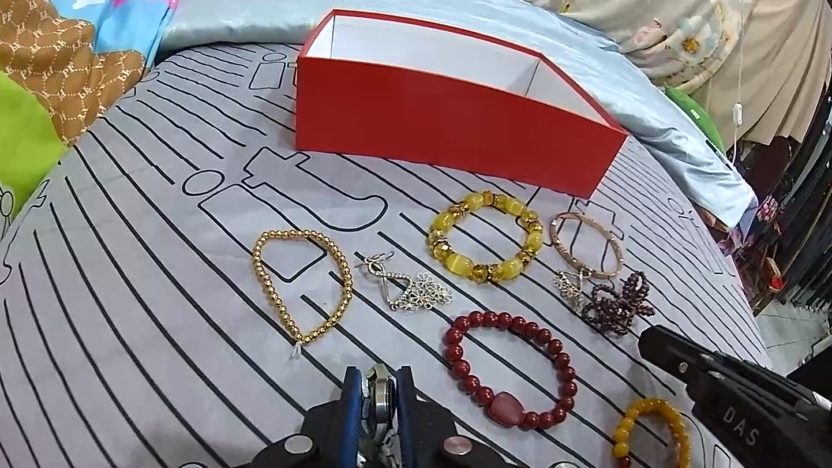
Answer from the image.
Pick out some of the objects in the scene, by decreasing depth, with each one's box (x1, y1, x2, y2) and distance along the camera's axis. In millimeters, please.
red box: [296, 10, 628, 198], 178 mm
yellow bead bracelet: [426, 190, 544, 283], 174 mm
gold bead bracelet: [252, 230, 353, 354], 141 mm
dark red bead bracelet: [443, 311, 578, 430], 132 mm

